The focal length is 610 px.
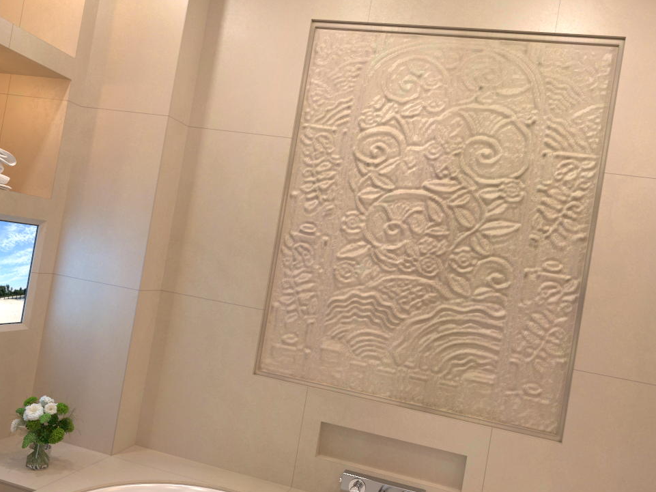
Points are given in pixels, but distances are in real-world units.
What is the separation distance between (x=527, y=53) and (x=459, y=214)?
0.59m

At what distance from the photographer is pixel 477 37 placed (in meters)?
2.11

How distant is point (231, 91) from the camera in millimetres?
2298

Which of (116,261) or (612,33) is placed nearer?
(612,33)

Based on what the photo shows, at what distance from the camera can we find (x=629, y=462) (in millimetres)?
1888

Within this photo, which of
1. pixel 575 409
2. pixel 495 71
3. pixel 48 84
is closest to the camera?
pixel 575 409

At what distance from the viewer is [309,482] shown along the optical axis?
2129mm

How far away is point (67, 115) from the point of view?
2.22 meters

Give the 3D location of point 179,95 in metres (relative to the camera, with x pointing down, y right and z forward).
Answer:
(-0.55, -0.55, 2.23)

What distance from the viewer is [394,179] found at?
84.8 inches

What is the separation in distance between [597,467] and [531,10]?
151 centimetres

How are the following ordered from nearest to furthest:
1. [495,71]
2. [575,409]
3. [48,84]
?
[575,409] < [495,71] < [48,84]

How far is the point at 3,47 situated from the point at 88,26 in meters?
0.41

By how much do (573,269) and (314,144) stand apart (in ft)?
3.27

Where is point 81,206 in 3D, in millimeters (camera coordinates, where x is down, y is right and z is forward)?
(-148, -921, 2254)

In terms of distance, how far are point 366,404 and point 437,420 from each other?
243 mm

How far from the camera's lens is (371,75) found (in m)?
2.19

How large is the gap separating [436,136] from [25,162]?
151 cm

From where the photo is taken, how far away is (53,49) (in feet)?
6.90

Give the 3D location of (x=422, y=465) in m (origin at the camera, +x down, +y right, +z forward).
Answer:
(0.75, 0.33, 2.08)

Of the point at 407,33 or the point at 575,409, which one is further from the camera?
the point at 407,33

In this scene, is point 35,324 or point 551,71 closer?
point 551,71

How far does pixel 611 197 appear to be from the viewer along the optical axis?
1.95 metres
